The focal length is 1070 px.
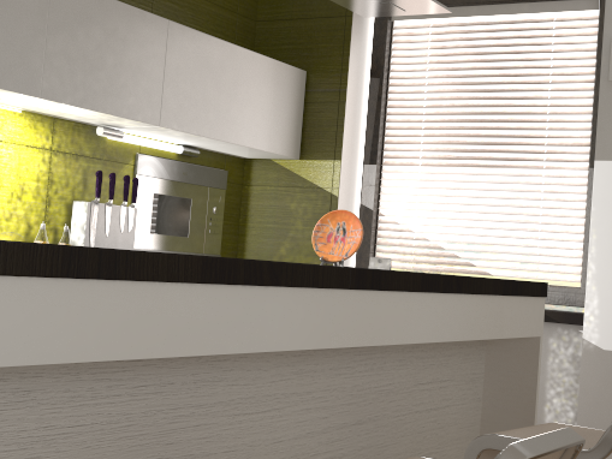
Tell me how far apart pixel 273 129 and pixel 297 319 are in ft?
8.64

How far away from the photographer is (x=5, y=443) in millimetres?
1958

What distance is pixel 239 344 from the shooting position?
2.22 m

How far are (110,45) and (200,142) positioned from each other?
2.78 feet

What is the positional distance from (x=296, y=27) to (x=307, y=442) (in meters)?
2.84

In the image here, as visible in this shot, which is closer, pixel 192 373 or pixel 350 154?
pixel 192 373

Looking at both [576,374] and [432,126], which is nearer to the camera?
[576,374]

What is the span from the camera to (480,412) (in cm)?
391

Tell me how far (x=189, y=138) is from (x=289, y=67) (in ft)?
2.29

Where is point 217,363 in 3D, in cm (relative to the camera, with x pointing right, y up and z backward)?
(-21, -31, -250)

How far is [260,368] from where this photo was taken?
2.66 m

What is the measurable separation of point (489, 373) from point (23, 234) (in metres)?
1.84

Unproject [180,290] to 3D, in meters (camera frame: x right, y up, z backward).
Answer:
(-0.24, -0.12, -2.04)

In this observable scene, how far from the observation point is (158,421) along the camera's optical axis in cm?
233

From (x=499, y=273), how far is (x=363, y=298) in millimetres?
2263

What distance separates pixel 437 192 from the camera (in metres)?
5.01

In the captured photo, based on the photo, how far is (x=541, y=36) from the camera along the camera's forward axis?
15.6 ft

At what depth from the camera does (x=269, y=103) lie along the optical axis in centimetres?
491

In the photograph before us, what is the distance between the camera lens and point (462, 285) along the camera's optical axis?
3179 millimetres

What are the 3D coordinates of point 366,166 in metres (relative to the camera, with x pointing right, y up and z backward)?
(0.29, 0.31, -5.16)

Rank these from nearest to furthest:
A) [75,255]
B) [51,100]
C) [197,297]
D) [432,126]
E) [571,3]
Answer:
[75,255], [197,297], [51,100], [571,3], [432,126]

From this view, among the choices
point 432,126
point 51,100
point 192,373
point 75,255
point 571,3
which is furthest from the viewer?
point 432,126

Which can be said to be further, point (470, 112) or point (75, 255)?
point (470, 112)
